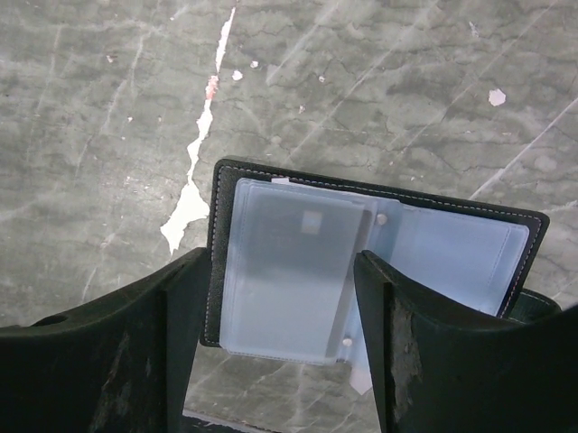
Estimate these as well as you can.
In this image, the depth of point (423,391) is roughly 72 millimetres.
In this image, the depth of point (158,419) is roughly 95 millimetres.
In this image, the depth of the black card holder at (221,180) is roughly 165 millimetres.
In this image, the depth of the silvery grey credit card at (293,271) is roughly 172 millimetres.
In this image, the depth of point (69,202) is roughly 172 millimetres.
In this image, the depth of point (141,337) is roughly 85 millimetres.
